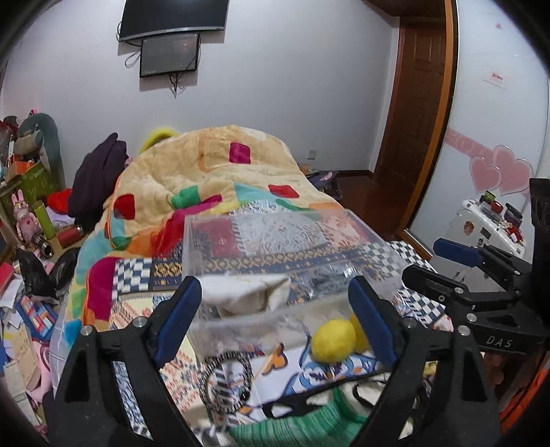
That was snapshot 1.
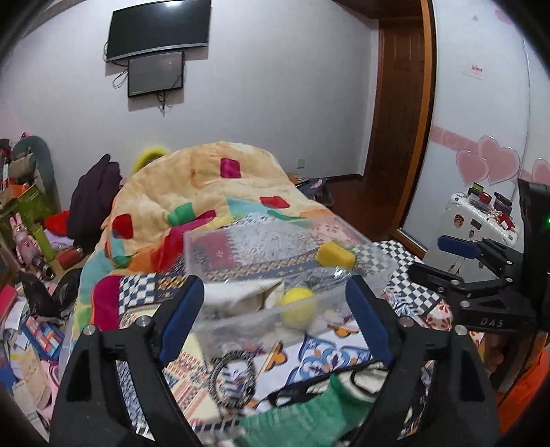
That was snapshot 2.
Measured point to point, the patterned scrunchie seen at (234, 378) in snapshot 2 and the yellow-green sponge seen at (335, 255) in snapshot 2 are 22.9cm apart.
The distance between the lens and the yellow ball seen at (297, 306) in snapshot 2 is 18.8cm.
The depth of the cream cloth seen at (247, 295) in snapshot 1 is 18.5cm.
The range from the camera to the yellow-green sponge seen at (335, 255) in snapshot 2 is 32.0cm.
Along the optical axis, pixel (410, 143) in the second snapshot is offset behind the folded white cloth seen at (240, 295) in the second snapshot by 141.1cm.
